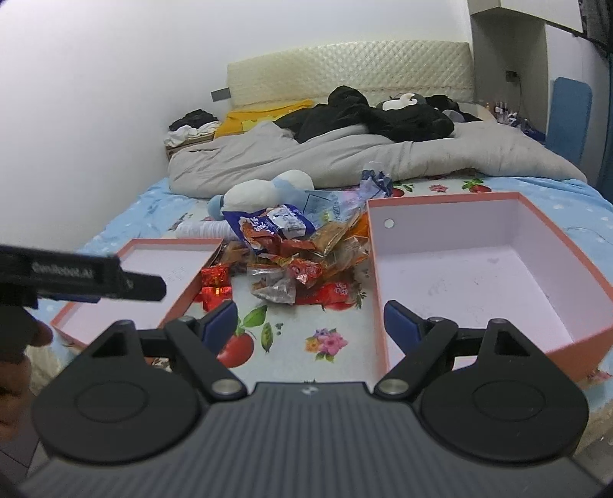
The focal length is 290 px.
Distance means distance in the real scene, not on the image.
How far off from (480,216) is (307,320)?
1.169 ft

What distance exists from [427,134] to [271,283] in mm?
718

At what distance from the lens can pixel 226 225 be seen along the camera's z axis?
1.956 feet

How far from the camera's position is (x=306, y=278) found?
434 mm

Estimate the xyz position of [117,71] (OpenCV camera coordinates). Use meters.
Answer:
(-1.204, -1.031, 1.230)

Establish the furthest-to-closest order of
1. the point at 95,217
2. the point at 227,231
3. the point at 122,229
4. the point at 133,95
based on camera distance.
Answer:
the point at 133,95 > the point at 95,217 > the point at 122,229 > the point at 227,231

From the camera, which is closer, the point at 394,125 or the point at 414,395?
the point at 414,395

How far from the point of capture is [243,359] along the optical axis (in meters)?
0.363

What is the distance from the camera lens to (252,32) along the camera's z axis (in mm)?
1680

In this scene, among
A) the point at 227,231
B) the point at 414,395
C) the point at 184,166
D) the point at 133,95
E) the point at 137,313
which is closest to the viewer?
the point at 414,395

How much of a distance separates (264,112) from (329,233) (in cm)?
155.9

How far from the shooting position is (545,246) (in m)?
0.342

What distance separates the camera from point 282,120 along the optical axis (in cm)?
130.9

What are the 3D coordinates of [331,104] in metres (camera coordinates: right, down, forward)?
(0.091, -0.603, 1.182)

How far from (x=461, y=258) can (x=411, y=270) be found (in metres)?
0.104

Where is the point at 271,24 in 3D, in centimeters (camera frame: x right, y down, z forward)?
(-28.5, -155.3, 163.4)

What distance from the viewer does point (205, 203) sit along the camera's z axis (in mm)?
857

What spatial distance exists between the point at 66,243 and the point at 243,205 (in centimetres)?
118.2

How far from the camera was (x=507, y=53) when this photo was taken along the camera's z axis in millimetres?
1374

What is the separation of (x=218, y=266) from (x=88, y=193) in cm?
127.1

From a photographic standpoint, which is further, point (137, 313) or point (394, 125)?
point (394, 125)

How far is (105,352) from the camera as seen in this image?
0.065 meters

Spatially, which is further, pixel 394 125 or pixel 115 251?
pixel 394 125
